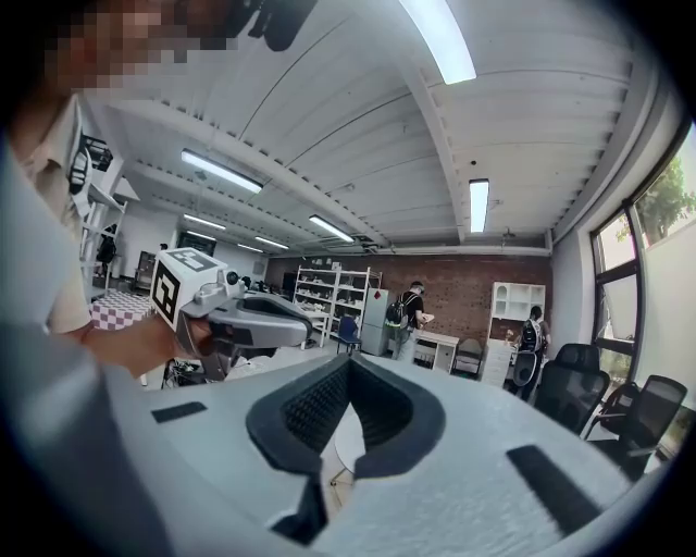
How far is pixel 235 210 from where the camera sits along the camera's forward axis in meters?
3.825

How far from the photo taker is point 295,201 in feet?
10.176

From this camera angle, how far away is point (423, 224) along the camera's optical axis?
3101 mm

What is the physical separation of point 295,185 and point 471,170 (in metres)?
2.368

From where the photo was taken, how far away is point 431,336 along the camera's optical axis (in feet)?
9.687

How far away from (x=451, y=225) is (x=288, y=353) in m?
4.042

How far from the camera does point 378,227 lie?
3.730 metres

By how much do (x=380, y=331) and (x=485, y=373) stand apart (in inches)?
86.97

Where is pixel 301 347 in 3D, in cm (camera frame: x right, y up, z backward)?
(-100.7, -152.4, -323.5)

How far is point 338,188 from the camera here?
244.5cm

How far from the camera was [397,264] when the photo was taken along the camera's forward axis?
416.7 cm

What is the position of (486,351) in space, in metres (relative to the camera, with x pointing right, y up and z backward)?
(2.338, -1.305, -2.171)

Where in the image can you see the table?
(346, 435)

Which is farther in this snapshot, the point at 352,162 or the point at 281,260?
the point at 281,260

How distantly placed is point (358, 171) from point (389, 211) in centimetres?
114.2

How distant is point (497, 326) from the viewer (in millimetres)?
2448

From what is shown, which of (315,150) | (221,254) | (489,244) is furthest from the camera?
(221,254)

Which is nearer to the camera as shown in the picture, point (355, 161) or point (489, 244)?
point (355, 161)
